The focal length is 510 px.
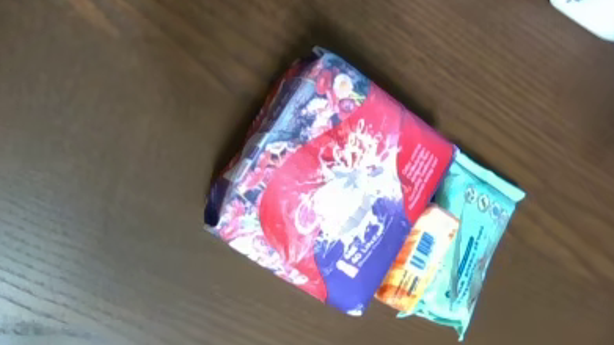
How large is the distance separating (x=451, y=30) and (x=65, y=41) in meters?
0.272

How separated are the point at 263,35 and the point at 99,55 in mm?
106

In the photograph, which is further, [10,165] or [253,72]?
[253,72]

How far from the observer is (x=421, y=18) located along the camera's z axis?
386mm

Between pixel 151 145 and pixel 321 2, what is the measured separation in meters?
0.151

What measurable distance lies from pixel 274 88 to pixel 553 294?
308mm

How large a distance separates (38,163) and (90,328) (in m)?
0.110

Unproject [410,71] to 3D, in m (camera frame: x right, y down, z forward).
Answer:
(0.075, -0.074, 0.388)

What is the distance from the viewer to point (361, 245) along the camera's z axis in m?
0.315

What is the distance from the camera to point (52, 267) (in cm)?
30.1

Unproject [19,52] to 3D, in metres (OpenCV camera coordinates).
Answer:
(-0.168, -0.070, 0.288)

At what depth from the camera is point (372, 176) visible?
31.4 centimetres

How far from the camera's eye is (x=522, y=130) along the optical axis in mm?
430

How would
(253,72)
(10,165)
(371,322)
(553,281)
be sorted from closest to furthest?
(10,165), (253,72), (371,322), (553,281)

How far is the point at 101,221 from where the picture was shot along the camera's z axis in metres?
0.311

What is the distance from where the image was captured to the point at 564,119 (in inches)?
17.43

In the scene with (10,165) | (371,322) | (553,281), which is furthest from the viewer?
(553,281)

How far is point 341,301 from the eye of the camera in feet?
1.065

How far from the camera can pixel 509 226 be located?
0.431 metres

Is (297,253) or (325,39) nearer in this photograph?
(297,253)

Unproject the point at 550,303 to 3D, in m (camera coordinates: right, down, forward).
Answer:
(0.211, 0.115, 0.457)

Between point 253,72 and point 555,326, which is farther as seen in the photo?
point 555,326

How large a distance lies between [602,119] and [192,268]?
36.5cm
